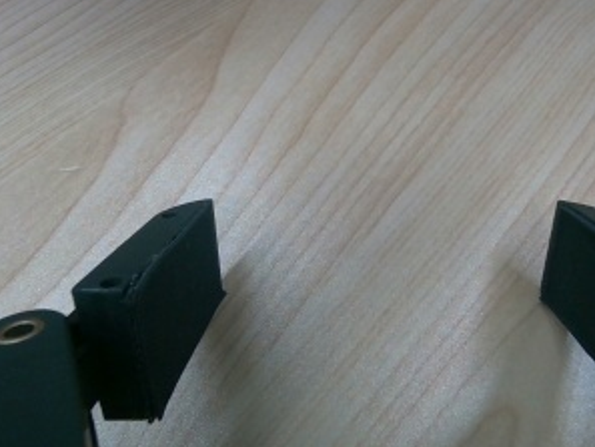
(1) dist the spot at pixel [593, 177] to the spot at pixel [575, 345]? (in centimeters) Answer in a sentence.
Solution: Taking depth into account, the spot at pixel [593, 177] and the spot at pixel [575, 345] are 5 cm apart.
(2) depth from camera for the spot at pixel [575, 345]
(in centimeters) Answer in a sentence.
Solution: The estimated depth of the spot at pixel [575, 345] from the camera is 9 cm.
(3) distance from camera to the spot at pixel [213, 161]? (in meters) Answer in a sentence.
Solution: In this image, the depth of the spot at pixel [213, 161] is roughly 0.12 m.
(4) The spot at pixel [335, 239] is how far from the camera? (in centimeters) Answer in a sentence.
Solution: In camera coordinates, the spot at pixel [335, 239] has a depth of 11 cm.
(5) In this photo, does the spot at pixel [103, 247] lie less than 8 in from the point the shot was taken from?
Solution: yes
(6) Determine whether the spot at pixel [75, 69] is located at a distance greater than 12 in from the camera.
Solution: no
